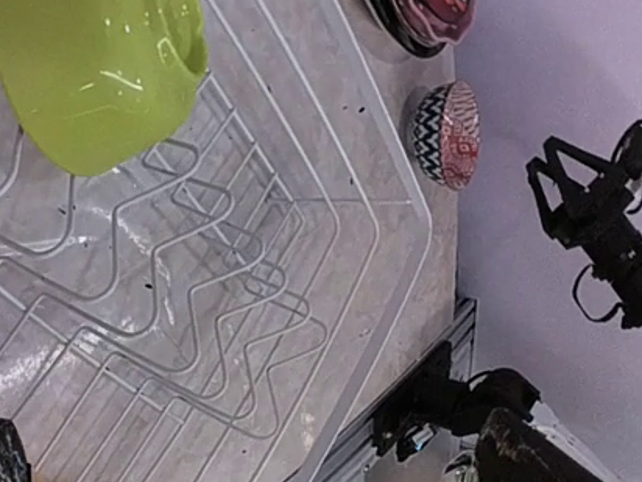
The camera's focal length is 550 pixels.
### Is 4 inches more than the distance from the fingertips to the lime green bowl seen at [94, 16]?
nope

